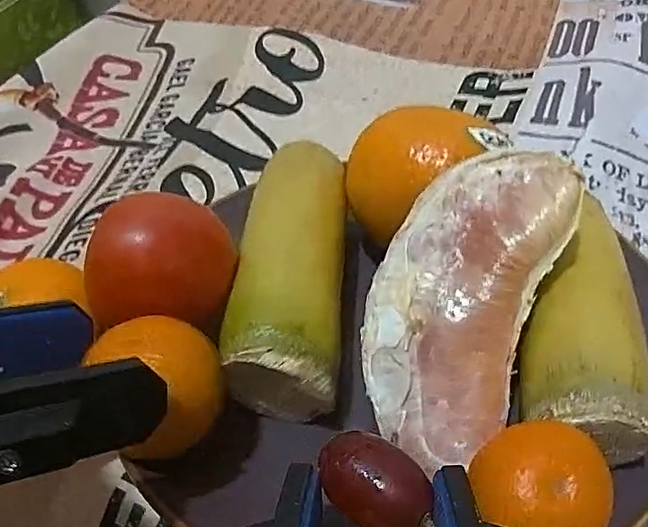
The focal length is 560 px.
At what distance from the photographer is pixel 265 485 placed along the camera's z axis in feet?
0.46

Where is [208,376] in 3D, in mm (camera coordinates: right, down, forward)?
(-29, 27, 133)

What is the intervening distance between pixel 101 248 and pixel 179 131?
0.588ft

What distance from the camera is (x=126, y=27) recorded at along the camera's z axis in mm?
389

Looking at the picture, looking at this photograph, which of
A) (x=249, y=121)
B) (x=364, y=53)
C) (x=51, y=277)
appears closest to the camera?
(x=51, y=277)

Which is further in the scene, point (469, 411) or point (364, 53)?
point (364, 53)

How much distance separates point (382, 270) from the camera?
0.524ft

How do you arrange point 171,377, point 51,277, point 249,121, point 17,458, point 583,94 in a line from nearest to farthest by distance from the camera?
point 17,458
point 171,377
point 51,277
point 583,94
point 249,121

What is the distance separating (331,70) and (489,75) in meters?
0.10

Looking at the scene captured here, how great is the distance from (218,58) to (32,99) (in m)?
0.13

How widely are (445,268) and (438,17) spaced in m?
0.28

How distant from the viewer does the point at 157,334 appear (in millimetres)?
134

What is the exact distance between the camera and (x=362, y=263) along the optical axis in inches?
8.28

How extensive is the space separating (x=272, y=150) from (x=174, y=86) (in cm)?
11.1

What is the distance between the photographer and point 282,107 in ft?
1.05

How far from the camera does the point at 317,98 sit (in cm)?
32.3

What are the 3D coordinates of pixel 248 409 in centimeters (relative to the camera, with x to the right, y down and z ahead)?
(-2.3, 4.3, 16.0)

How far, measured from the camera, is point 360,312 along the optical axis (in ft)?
0.63

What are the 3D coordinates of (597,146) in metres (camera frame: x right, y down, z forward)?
(0.131, -0.061, 0.245)

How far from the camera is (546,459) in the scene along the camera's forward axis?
0.10m

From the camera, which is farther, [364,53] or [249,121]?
[364,53]

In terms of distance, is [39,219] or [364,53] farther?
[364,53]

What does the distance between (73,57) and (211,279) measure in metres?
0.29
